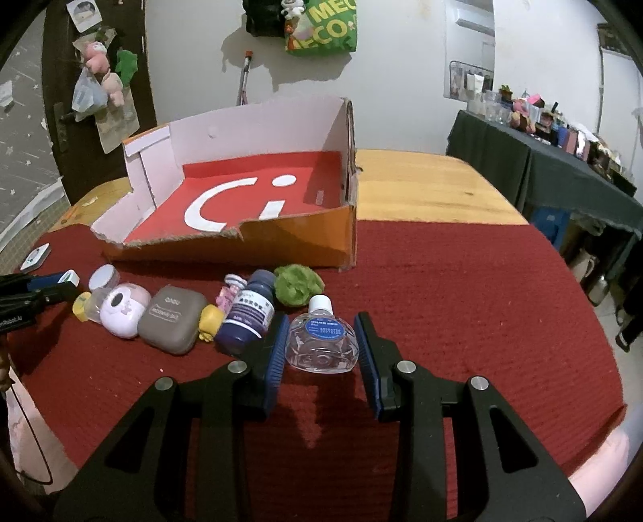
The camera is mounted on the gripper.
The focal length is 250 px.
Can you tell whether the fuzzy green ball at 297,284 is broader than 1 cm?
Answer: Yep.
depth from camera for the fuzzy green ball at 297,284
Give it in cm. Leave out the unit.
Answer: 15.3
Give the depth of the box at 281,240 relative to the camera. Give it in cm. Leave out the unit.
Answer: 16.5
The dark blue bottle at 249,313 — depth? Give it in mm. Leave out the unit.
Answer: 134
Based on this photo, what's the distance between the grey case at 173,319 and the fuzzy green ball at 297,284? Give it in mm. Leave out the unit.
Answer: 87
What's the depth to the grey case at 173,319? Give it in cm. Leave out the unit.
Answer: 13.8
